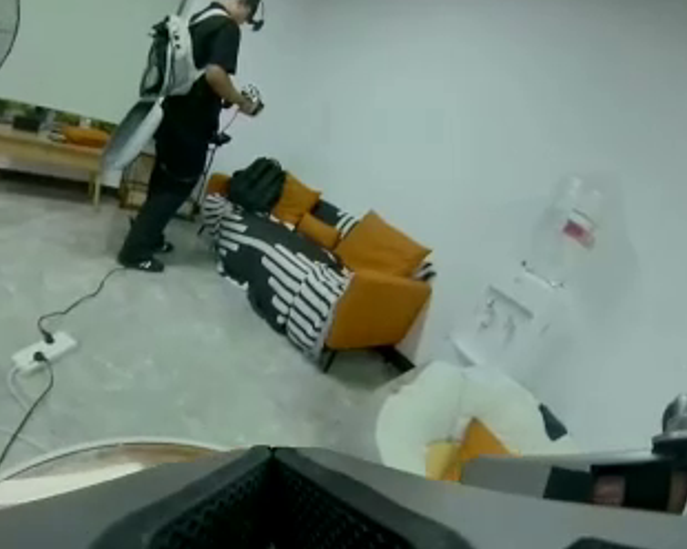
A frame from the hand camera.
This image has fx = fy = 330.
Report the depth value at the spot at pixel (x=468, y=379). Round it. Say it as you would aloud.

One hundred twenty-two centimetres.

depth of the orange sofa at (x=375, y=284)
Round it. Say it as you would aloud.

One hundred fifty-two centimetres.

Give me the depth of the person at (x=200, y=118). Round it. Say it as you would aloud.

One hundred forty-seven centimetres.

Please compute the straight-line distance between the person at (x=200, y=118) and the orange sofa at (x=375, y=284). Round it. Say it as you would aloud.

One hundred eighteen centimetres.

